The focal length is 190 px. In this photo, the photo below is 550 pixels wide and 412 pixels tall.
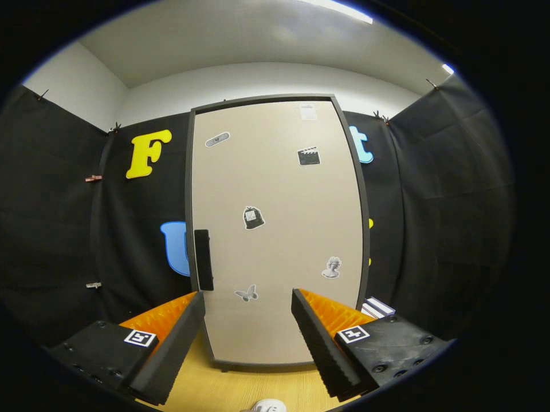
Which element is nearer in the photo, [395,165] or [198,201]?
[198,201]

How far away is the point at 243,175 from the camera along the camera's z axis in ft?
1.30

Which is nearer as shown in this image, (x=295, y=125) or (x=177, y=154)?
(x=295, y=125)

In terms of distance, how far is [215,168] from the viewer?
399 mm

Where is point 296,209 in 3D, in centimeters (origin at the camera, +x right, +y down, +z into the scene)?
(4.4, 0.8, 38.3)

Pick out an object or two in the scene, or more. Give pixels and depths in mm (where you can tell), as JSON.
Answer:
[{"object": "black handle", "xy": [204, 258], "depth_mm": 371}, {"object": "shoe cabinet", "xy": [277, 199], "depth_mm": 388}, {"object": "white shoe", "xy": [268, 407]}, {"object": "wooden floor", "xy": [243, 389]}]

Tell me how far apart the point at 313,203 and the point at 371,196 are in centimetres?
75.8

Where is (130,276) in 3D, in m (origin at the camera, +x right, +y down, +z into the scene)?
(-0.709, 0.405, 0.673)

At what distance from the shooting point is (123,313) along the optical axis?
23.30 inches

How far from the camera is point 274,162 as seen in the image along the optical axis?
1.301ft

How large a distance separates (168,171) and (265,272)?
0.75 meters

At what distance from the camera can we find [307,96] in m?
0.41

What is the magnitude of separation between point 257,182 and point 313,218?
0.14 metres

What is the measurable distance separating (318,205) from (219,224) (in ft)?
0.70

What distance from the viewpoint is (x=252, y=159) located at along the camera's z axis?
1.309 ft

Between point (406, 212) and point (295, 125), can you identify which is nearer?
point (295, 125)

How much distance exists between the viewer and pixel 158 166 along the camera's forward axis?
2.633 feet

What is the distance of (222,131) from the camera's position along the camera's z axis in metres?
0.41
